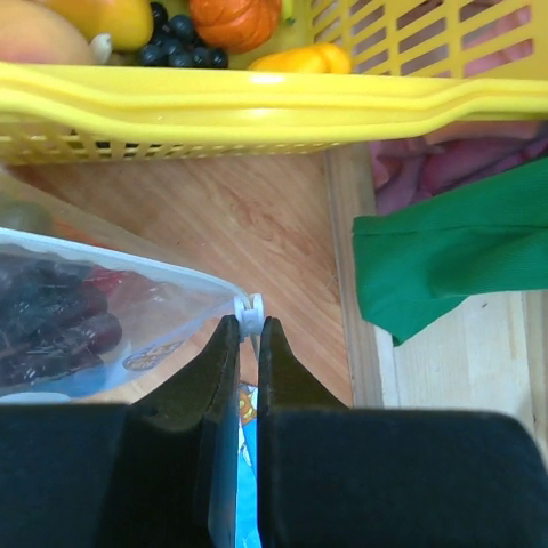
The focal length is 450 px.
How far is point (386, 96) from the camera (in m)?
0.146
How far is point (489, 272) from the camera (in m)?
0.209
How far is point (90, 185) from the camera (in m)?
0.339
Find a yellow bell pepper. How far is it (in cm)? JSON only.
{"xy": [320, 57], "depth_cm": 30.0}
